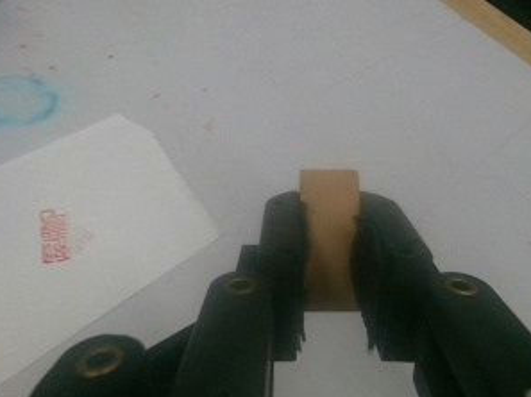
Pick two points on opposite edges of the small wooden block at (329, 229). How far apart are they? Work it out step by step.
Physical size ~ 3.7 cm
Endpoints: (329, 170), (329, 310)
Size in pixels = 310 - 170 = 140 px
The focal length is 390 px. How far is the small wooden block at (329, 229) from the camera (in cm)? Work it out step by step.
Distance from the camera = focal length * physical size / size in pixels = 390 * 3.7 / 140 = 10.3 cm
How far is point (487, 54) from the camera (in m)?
0.367
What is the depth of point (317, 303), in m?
0.094
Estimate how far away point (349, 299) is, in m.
0.094
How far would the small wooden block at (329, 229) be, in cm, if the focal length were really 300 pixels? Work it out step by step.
Distance from the camera = focal length * physical size / size in pixels = 300 * 3.7 / 140 = 7.9 cm
